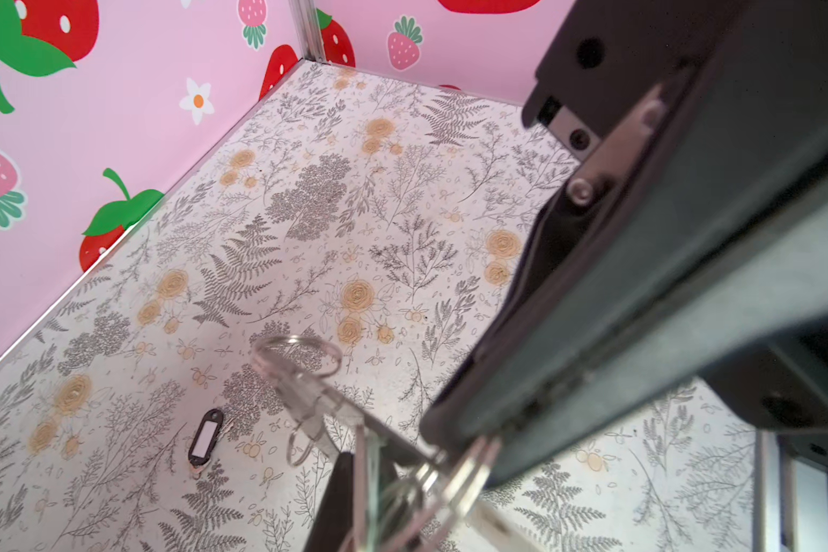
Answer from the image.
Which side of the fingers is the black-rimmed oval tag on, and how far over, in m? left by 0.154 m
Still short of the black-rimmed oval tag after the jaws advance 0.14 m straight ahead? yes
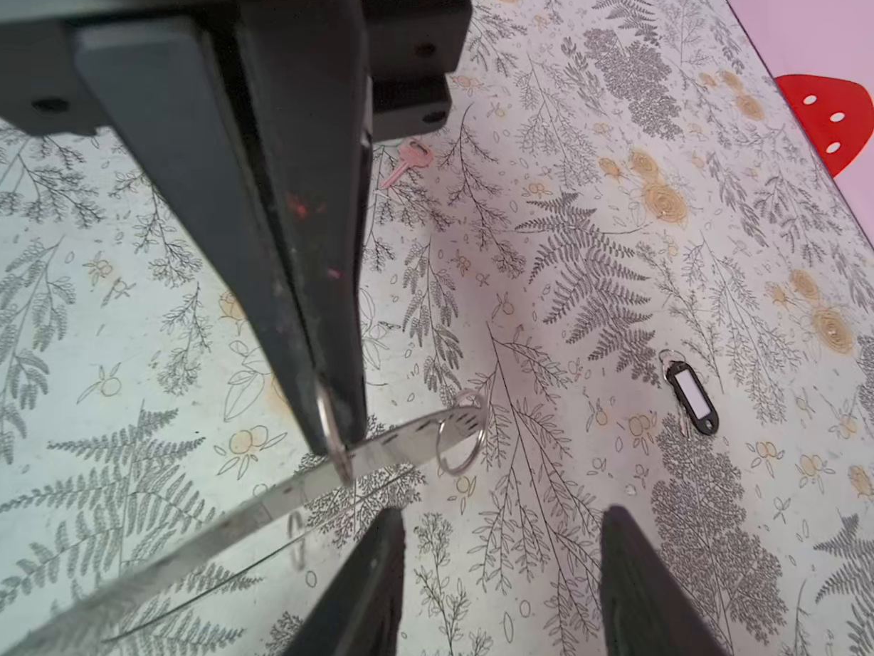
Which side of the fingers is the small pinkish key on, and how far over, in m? left by 0.060 m
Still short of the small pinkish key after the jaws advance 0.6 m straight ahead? no
